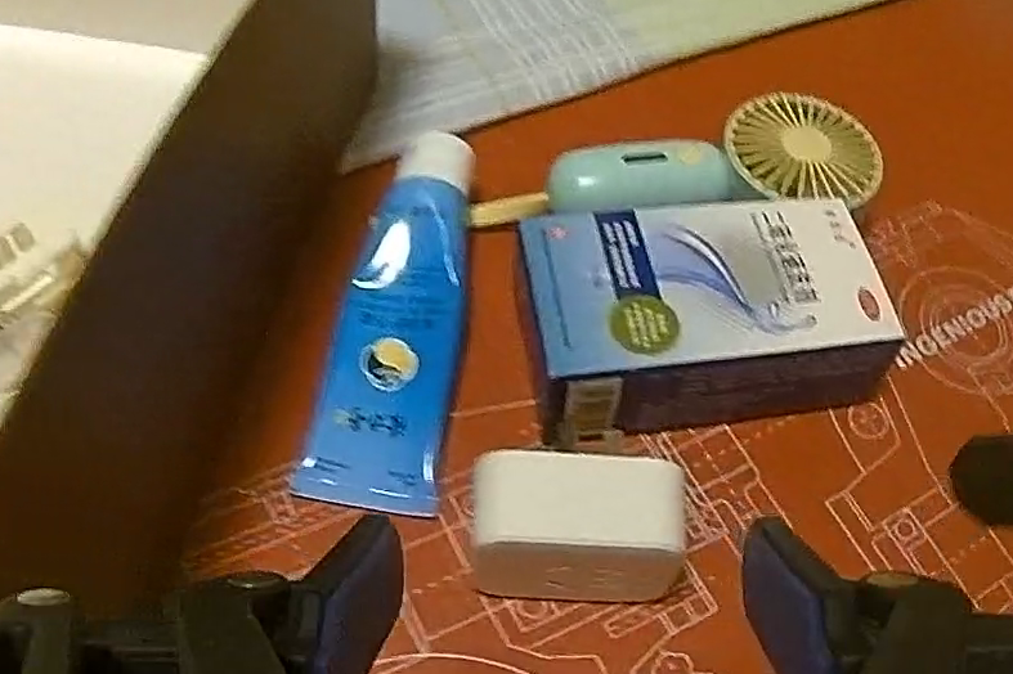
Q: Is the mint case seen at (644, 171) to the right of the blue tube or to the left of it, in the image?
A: right
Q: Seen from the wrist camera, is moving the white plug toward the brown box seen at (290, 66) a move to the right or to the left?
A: left
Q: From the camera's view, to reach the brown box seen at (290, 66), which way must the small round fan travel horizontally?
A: left
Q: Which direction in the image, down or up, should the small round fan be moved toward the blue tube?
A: down
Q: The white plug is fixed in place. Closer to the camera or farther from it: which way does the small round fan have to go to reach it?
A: closer
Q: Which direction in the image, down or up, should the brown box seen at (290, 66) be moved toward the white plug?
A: down
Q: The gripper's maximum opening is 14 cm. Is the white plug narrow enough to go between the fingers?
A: yes
